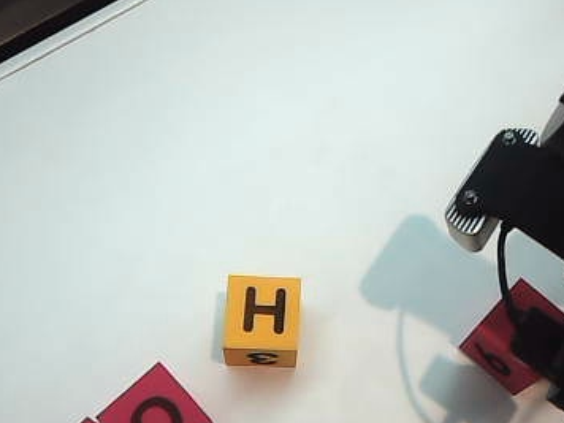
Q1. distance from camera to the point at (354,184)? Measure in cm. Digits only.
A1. 57.7

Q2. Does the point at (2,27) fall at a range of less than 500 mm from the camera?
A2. no

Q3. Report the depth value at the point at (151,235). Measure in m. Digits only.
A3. 0.558

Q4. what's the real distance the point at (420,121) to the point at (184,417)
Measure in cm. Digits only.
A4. 31.1

